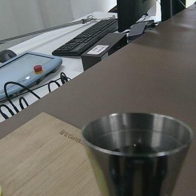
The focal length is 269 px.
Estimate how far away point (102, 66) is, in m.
0.713
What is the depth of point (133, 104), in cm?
55.0
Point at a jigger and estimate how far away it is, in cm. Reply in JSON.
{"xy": [137, 165], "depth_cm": 9.8}
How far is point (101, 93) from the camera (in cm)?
60.0
